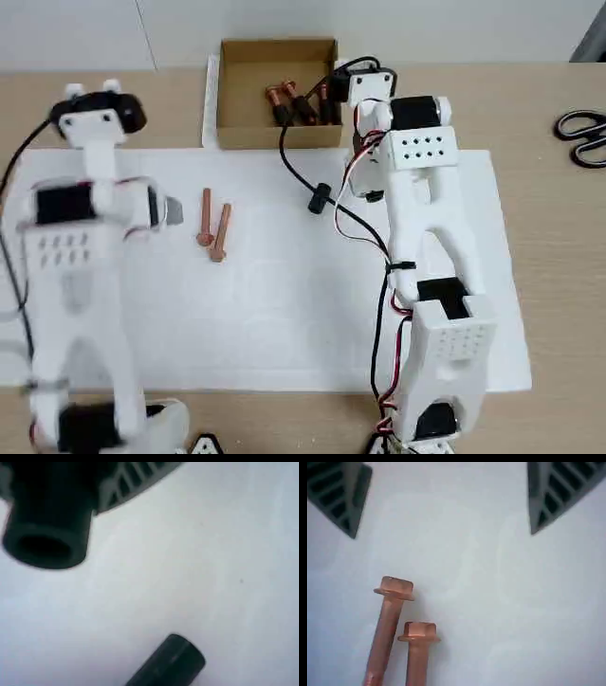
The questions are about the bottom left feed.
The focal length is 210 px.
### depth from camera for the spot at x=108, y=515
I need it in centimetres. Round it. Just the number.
20

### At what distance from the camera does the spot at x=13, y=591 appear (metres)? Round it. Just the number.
0.22

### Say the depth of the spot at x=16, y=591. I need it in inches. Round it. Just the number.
9

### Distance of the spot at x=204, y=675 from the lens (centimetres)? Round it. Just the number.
24

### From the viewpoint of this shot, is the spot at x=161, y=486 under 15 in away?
Yes

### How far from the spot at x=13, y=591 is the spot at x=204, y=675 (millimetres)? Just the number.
228

